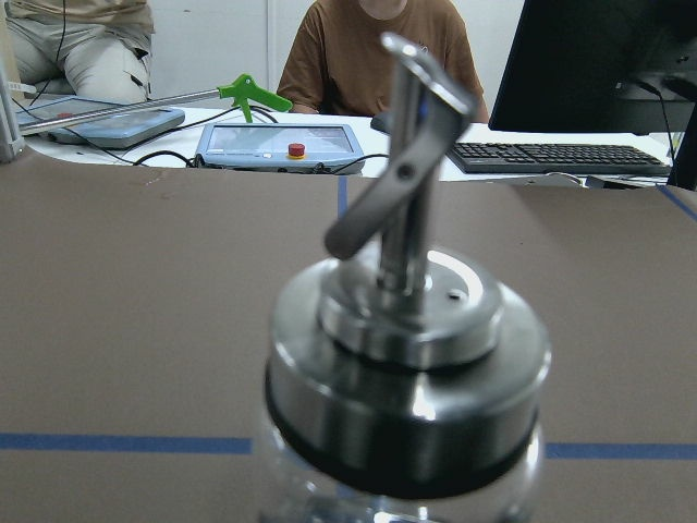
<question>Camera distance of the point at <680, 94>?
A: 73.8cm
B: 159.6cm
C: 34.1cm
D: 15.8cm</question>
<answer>A</answer>
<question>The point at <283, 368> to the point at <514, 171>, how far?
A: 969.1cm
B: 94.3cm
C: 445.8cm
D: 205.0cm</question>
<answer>B</answer>
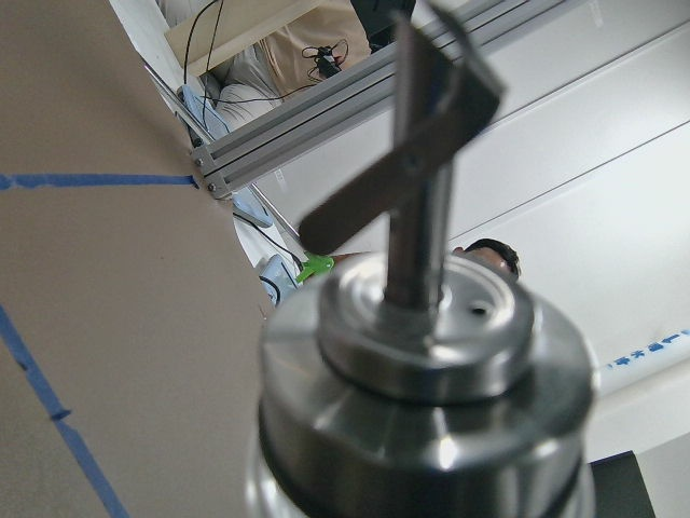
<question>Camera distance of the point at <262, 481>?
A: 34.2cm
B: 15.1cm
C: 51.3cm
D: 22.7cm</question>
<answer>B</answer>
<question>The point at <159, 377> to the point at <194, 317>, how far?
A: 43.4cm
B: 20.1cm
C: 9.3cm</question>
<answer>C</answer>
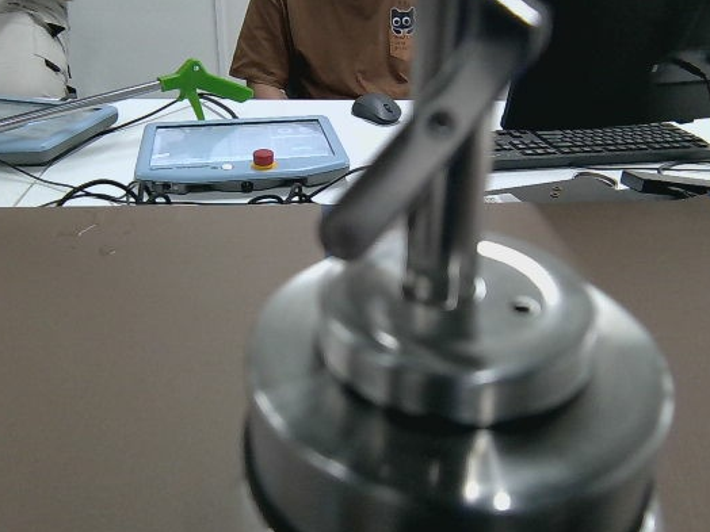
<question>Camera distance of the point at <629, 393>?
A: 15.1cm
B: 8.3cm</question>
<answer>A</answer>
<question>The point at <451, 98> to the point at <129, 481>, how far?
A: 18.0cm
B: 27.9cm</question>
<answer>B</answer>
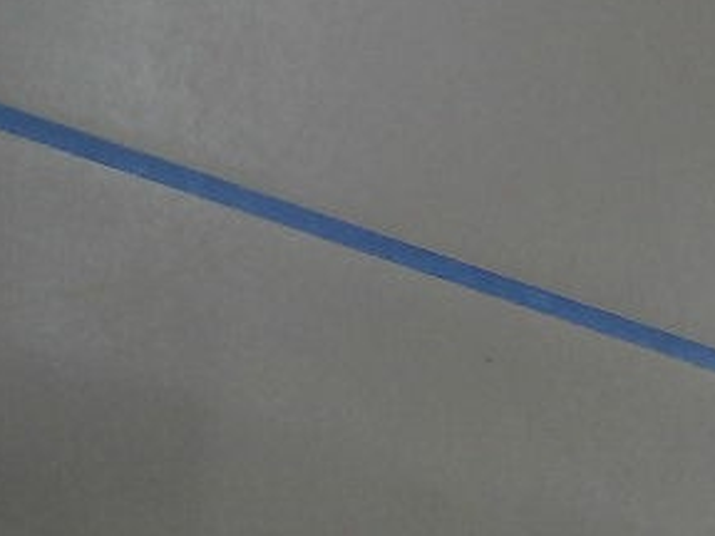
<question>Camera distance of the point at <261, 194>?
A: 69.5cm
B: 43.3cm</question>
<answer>B</answer>
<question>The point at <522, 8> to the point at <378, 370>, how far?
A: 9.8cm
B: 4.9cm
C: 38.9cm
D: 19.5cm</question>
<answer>D</answer>
